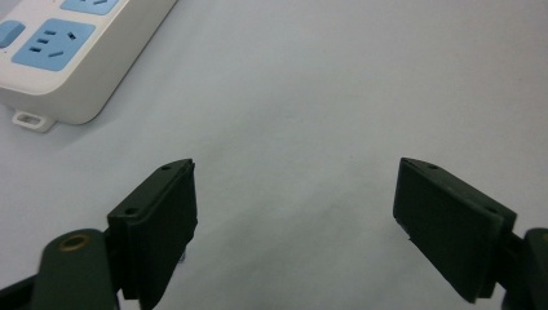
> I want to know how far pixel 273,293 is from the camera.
The depth is 114 millimeters.
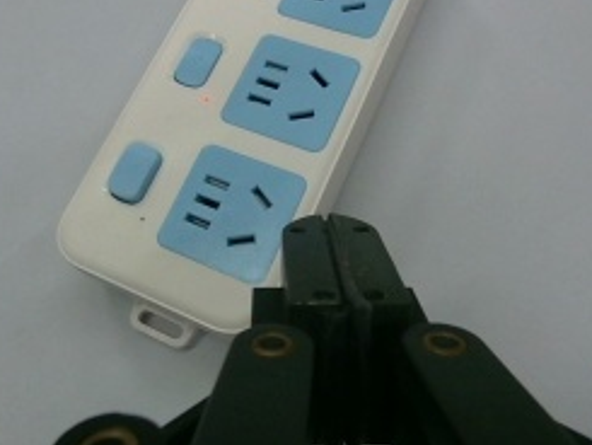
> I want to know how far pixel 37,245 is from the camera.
The depth is 184 millimeters.
